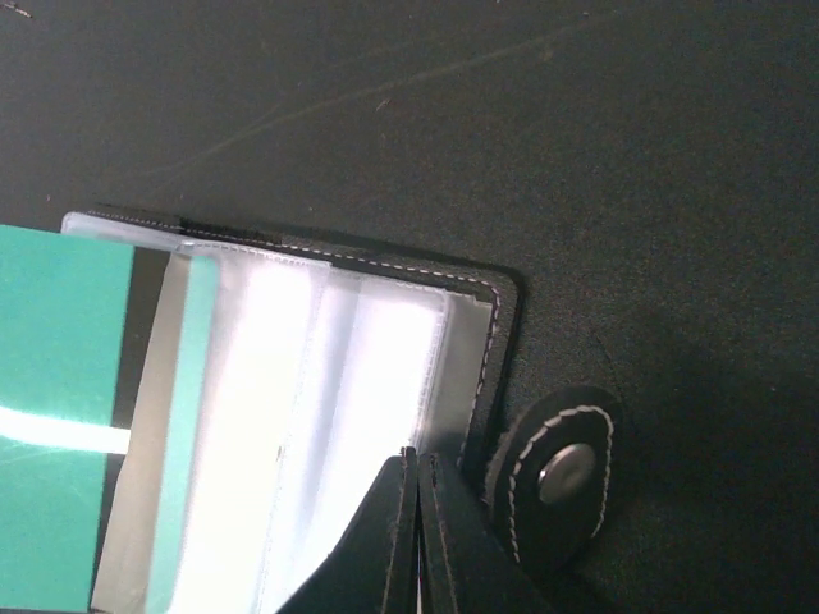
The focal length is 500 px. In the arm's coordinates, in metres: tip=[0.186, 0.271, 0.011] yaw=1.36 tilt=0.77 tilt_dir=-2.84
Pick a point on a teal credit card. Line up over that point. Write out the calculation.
Teal credit card: at (78, 297)
Going straight down, the gripper lands at: (418, 482)
Error right in the picture ≈ -0.068 m
Error up in the picture ≈ 0.038 m
Picture right, in the arm's axes = (cos(yaw), sin(yaw)) = (cos(1.36), sin(1.36)) = (0.209, 0.978)
Picture up, in the arm's axes = (-sin(yaw), cos(yaw)) = (-0.978, 0.209)
Move = error right × picture right + error up × picture up = -0.068 × (0.209, 0.978) + 0.038 × (-0.978, 0.209) = (-0.051, -0.059) m
Goal = tip + move = (0.186, 0.271) + (-0.051, -0.059) = (0.135, 0.212) m
Length of the move = √((-0.051)² + (-0.059)²) = 0.078 m
Already lined up (within 0.02 m)? 0.078 ≥ 0.02, so no
